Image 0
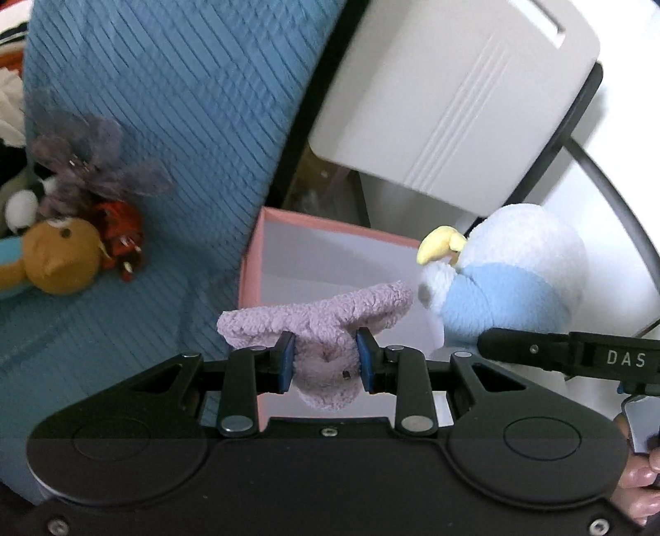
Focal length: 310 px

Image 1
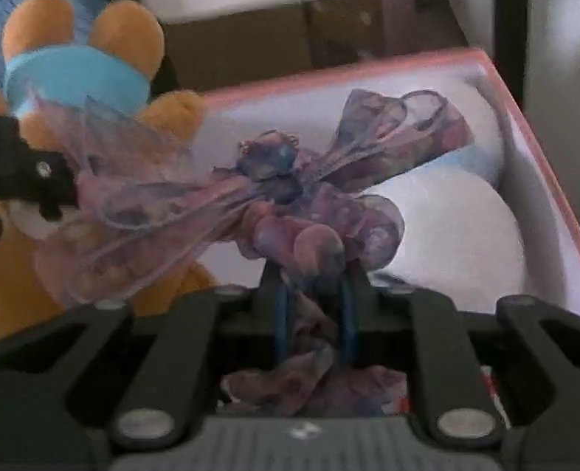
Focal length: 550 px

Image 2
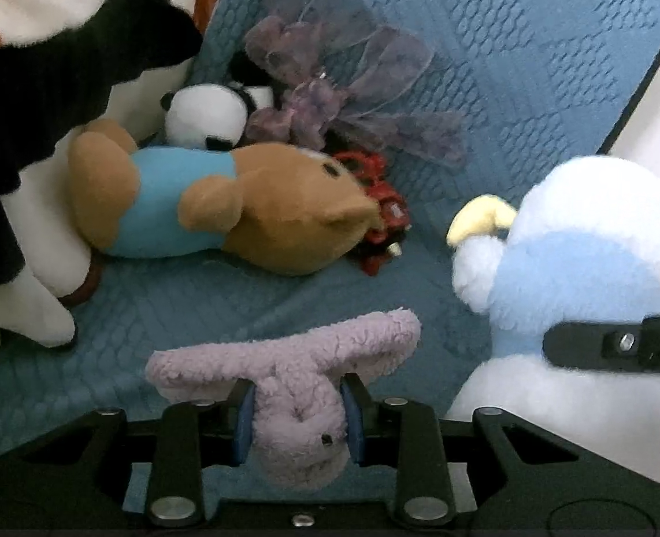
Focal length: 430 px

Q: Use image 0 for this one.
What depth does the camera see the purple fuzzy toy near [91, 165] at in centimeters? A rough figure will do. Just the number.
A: 29
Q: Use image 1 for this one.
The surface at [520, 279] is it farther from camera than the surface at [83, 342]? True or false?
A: True
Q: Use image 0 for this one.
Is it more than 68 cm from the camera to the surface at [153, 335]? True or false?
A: False
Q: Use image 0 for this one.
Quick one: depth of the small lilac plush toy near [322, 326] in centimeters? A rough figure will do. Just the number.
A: 13
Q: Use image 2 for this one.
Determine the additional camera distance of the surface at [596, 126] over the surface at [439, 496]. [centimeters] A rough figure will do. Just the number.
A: 27
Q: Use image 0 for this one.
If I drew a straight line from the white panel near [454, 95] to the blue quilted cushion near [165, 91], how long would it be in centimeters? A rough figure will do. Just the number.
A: 32
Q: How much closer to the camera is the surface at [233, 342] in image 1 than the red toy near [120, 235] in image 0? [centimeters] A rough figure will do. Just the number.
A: 24
